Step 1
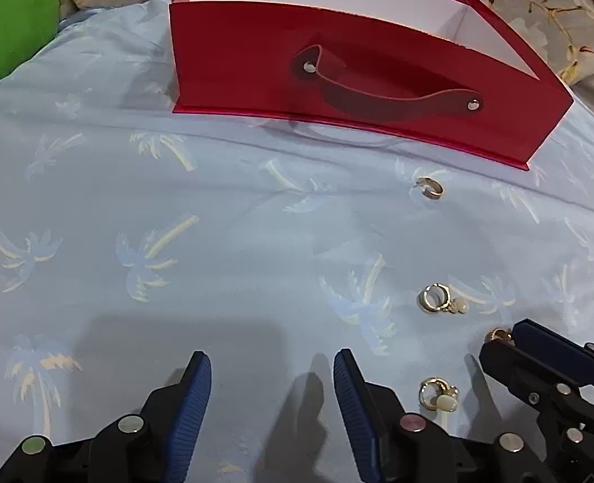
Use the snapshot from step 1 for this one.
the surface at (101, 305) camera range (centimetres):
14
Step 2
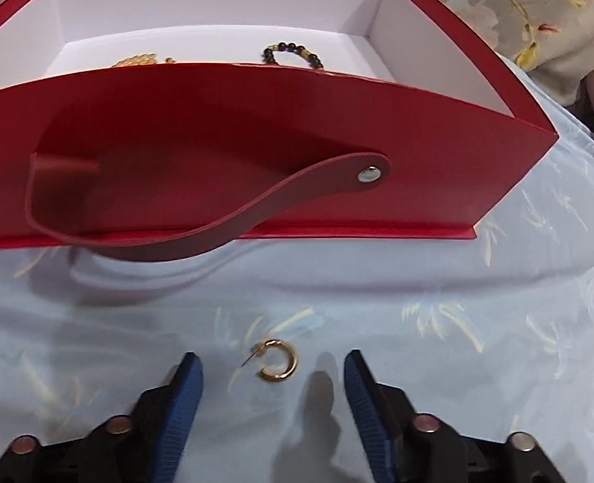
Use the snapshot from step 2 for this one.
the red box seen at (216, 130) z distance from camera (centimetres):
11
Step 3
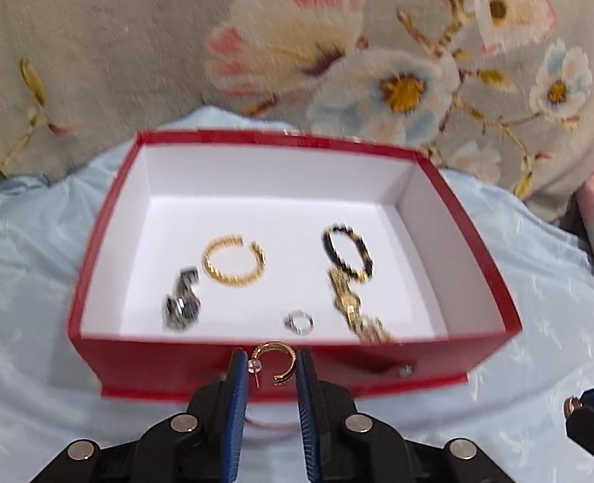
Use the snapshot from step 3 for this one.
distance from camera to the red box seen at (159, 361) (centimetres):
18
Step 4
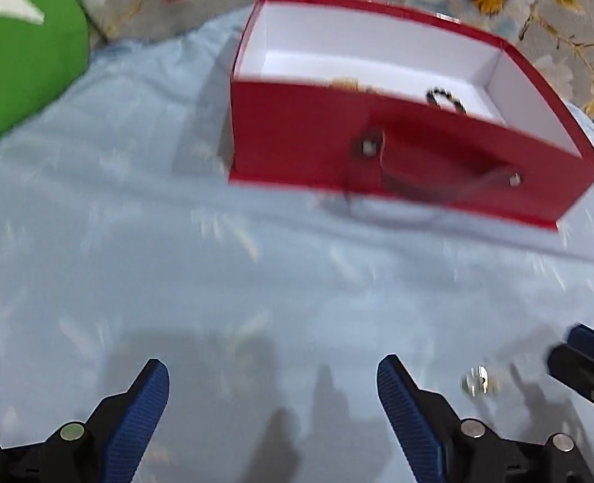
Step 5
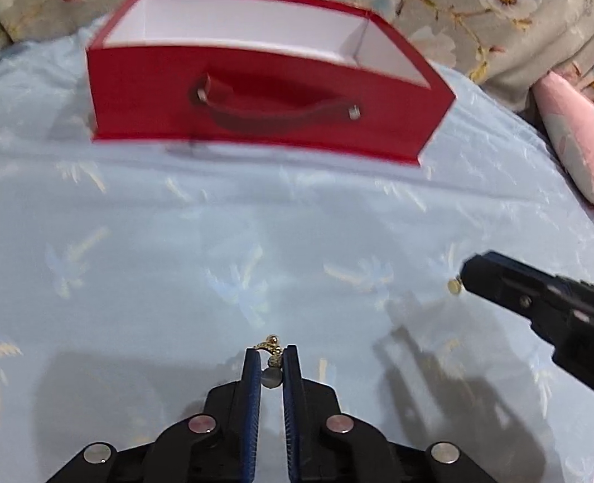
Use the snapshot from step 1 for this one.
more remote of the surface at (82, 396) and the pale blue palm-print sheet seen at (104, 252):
pale blue palm-print sheet seen at (104, 252)
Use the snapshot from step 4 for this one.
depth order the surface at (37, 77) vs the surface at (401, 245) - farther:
surface at (37, 77)
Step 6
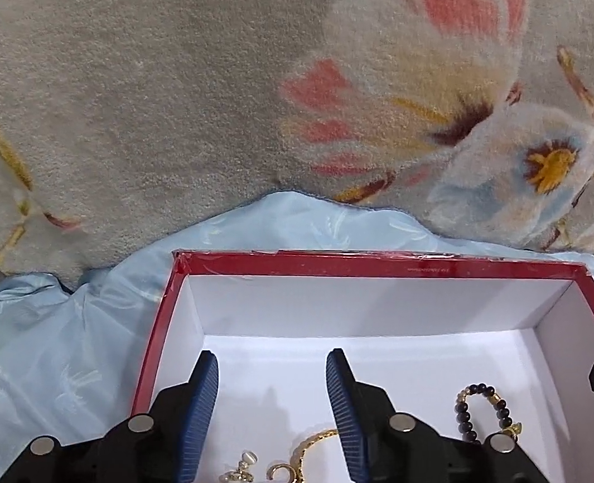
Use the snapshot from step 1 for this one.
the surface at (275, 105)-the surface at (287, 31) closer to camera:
surface at (287, 31)
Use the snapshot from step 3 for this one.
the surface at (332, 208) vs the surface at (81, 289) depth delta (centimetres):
23
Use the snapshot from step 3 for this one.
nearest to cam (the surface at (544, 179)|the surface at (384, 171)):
surface at (384, 171)
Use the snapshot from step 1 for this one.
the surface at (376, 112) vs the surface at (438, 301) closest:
surface at (438, 301)
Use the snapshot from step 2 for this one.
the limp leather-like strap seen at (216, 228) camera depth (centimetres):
11
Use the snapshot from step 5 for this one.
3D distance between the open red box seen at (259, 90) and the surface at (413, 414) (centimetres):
25
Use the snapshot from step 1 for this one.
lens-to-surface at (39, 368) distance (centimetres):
11
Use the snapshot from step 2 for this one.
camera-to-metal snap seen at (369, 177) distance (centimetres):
14
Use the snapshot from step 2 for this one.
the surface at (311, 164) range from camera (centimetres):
13
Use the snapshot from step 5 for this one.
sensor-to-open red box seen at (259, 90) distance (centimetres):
26
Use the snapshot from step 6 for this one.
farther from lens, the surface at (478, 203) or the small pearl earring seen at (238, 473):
surface at (478, 203)
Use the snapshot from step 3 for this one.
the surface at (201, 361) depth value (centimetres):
19
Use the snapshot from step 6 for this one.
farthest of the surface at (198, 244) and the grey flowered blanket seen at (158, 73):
surface at (198, 244)
